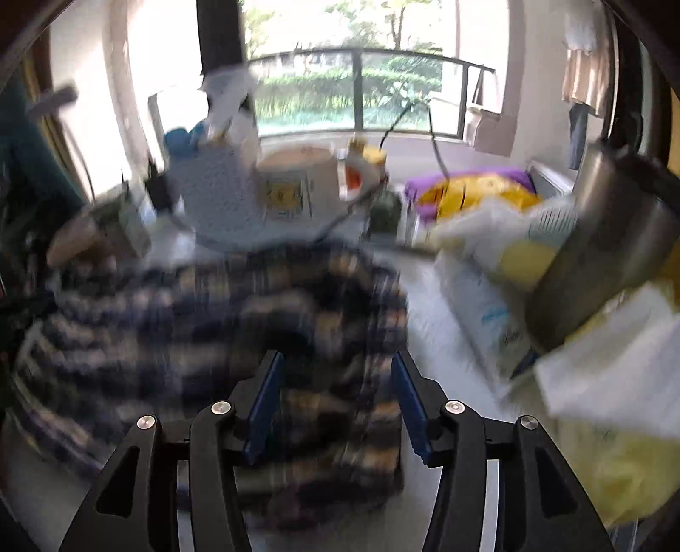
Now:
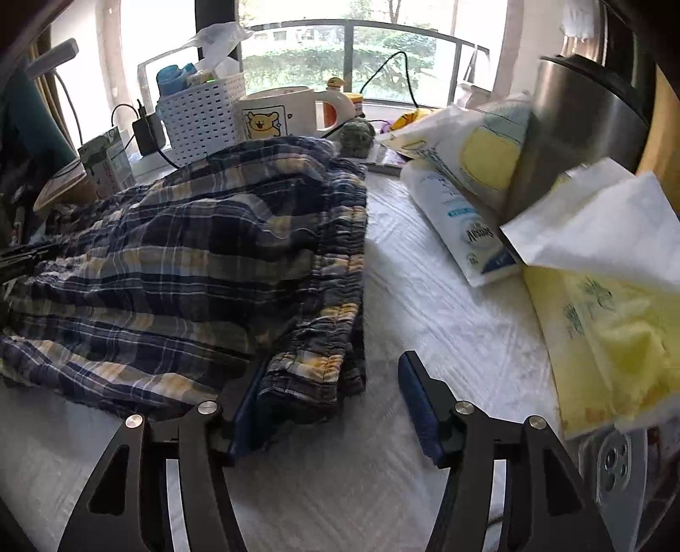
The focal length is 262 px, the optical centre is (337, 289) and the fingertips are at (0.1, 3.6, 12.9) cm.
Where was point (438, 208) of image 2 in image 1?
[472, 312]
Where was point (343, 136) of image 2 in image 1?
[371, 212]
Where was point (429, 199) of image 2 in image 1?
[463, 301]
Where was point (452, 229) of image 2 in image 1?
[484, 338]
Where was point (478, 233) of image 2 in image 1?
[509, 338]
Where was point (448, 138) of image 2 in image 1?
[488, 241]
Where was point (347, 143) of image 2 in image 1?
[375, 220]
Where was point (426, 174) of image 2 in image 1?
[461, 268]
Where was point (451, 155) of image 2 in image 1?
[489, 256]
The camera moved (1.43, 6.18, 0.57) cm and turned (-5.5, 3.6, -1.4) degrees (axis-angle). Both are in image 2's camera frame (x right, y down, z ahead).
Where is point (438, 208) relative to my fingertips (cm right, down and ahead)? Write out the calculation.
Match in image 1: (472, 312)
Lens distortion: too large to triangulate
Depth ≈ 17.6 cm
Right of the camera ≈ 7.4 cm
Down from the camera ≈ -6.0 cm
From the fingertips = (right, down, depth) - fingertips = (7.4, -6.0, 17.6) - (0.1, 3.6, 12.9) = (7.3, -9.6, 4.7) cm
Would closing now pinch that exact spot? no
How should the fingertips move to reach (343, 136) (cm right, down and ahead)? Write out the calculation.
Match in image 1: (371, 212)
Lens distortion: too large to triangulate
Depth ≈ 24.1 cm
Right of the camera ≈ 0.6 cm
Down from the camera ≈ -16.2 cm
From the fingertips = (right, down, depth) - fingertips = (0.6, -16.2, 24.1) - (0.1, 3.6, 12.9) = (0.5, -19.8, 11.2) cm
Would closing now pinch that exact spot? no
